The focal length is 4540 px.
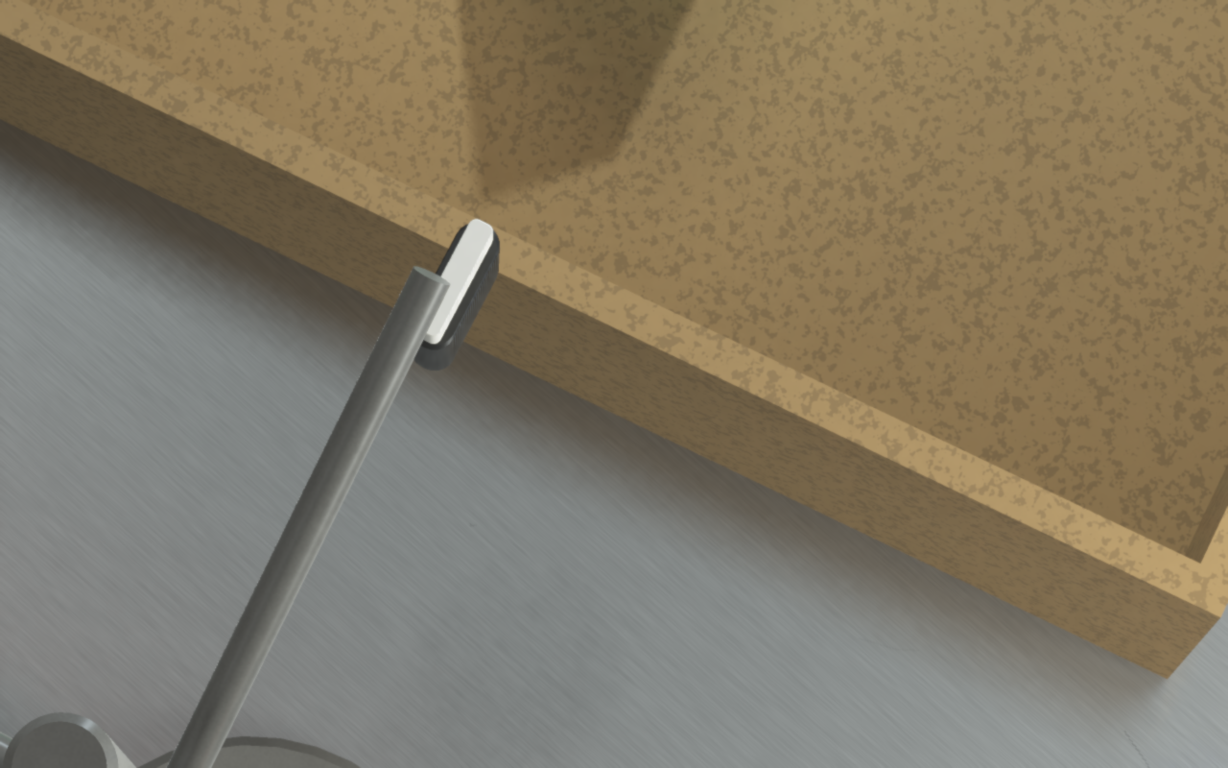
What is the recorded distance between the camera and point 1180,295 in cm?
135.0

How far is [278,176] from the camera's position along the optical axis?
124.9cm

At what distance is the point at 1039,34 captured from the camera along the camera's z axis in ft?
4.482

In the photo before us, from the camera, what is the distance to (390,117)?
1361 millimetres

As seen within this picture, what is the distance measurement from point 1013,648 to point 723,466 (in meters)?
0.101

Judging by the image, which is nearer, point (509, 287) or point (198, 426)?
point (509, 287)

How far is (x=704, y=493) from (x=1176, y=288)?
15.3 cm

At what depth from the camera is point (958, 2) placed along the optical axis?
1.368 m

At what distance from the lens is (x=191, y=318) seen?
135.2cm

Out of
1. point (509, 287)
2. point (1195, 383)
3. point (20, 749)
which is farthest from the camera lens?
point (1195, 383)

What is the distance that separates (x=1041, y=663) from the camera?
133.1cm

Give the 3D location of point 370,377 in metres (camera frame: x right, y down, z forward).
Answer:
(-0.054, -0.001, 1.001)

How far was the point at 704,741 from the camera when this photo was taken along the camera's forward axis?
52.22 inches

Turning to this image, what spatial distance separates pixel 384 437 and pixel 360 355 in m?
0.026

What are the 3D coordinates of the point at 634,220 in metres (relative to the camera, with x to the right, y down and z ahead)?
(0.006, -0.049, 1.355)

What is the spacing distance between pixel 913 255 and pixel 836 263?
0.076ft

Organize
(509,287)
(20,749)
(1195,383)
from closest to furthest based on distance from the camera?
(20,749)
(509,287)
(1195,383)

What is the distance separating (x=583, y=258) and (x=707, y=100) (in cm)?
6.1

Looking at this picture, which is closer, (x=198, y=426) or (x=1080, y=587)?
(x=1080, y=587)

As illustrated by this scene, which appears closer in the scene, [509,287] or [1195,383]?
[509,287]

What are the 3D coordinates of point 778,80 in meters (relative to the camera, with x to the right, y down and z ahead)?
(0.049, -0.091, 1.363)

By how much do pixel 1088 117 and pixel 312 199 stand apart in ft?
0.821

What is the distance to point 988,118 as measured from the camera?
4.465 ft
